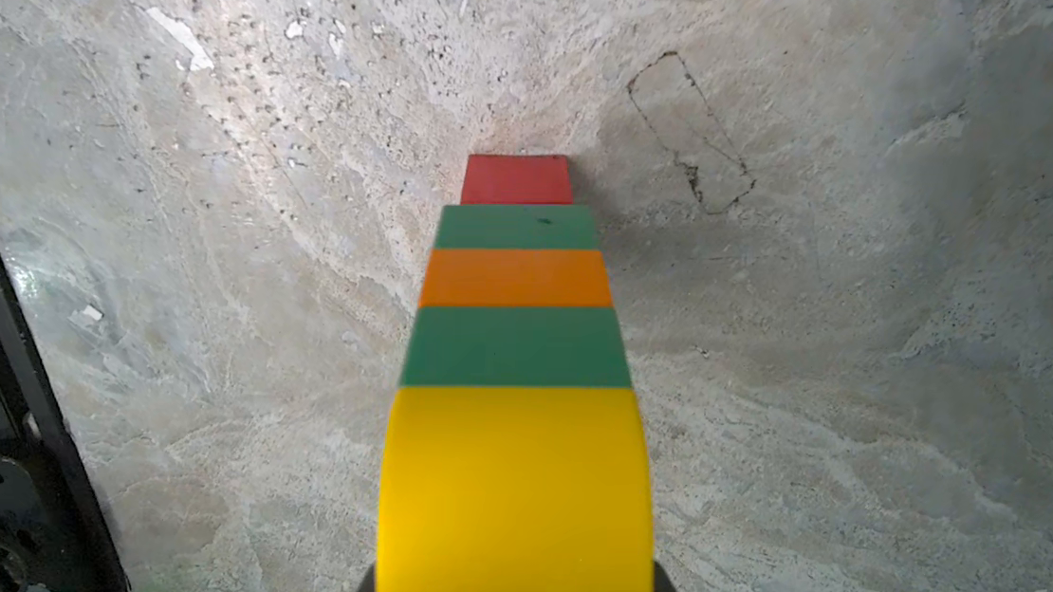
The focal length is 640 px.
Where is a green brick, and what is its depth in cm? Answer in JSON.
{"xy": [470, 344], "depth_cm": 9.4}
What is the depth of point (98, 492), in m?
0.277
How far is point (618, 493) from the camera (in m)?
0.077
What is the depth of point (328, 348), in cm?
24.5
